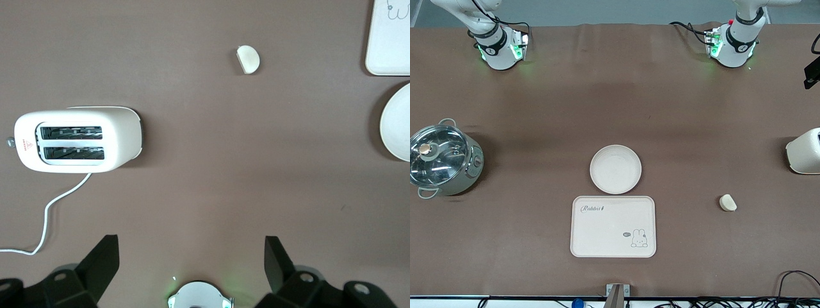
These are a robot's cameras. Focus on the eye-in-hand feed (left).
<question>Edge to edge, how wide is the bun at pixel (247, 60)? Reply in plain English.</question>
<answer>Width-wise, the bun at pixel (247, 60) comes in at 4.6 centimeters.</answer>
<question>What distance separates the bun at pixel (247, 60) from the camera? Reply in plain English.</question>
<answer>Measured from the camera, the bun at pixel (247, 60) is 57.0 centimeters away.</answer>
